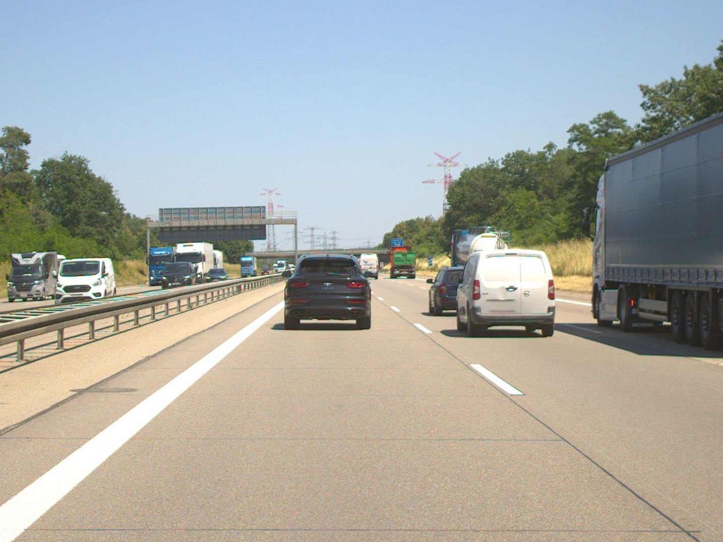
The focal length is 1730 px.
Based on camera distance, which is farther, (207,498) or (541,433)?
(541,433)

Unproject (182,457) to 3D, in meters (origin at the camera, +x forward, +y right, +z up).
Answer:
(13.69, -1.42, -1.47)

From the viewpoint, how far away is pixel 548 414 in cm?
1764

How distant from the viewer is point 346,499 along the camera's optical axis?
36.8 feet

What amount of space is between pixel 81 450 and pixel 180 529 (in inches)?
169

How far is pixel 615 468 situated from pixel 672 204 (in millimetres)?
21820

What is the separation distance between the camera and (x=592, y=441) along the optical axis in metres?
15.0

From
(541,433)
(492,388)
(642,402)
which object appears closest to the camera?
(541,433)

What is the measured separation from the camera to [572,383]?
878 inches

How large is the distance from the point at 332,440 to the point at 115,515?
4636 millimetres

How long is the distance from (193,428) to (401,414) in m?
2.56

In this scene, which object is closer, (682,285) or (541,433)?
(541,433)

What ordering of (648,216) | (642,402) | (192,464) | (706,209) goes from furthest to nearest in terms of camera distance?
(648,216) > (706,209) > (642,402) > (192,464)

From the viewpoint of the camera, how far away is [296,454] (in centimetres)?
1370

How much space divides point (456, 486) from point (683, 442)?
3767 millimetres

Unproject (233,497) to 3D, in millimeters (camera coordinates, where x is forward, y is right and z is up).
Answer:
(11214, -831, -1468)

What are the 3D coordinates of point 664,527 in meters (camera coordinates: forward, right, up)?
(10.21, 1.79, -1.50)

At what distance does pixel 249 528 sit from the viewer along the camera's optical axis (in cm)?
996

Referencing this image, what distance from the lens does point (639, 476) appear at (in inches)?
497

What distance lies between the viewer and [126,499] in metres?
11.1

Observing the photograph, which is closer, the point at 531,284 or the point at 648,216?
the point at 531,284

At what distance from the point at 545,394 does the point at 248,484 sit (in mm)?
8747

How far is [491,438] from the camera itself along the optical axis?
15.1 metres
